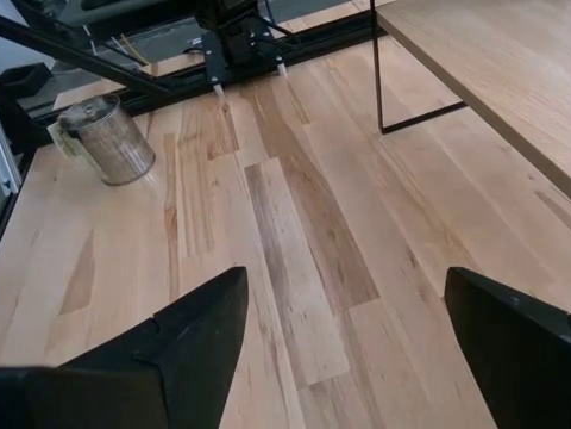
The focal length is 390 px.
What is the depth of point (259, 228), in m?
0.41
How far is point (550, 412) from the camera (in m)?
0.07
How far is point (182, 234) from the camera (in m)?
0.43
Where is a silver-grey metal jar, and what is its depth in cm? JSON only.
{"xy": [94, 120], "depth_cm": 46.5}
